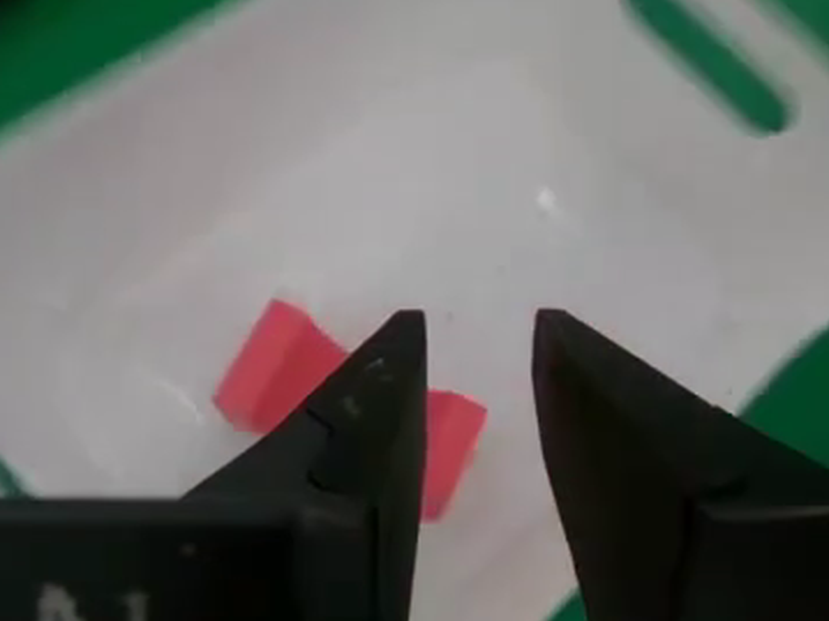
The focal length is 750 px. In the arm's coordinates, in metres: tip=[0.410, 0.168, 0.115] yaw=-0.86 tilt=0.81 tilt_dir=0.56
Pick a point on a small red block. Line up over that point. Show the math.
Small red block: pixel (453, 414)
Going straight down, the gripper lands at: (383, 463)
Gap right in the picture ≈ 0.014 m
Gap up in the picture ≈ 0.007 m
Picture right, in the arm's axes = (cos(yaw), sin(yaw)) = (cos(-0.86), sin(-0.86)) = (0.652, -0.758)
Picture up, in the arm's axes = (-sin(yaw), cos(yaw)) = (0.758, 0.652)
Move = gap right · picture right + gap up · picture up = 0.014 · (0.652, -0.758) + 0.007 · (0.758, 0.652) = (0.014, -0.006) m
Target = tip + move = (0.410, 0.168) + (0.014, -0.006) = (0.424, 0.162) m
Distance to move = √(0.014² + (-0.006)²) = 0.015 m
Lined up before moving (within 0.02 m)? 0.015 < 0.02, so yes
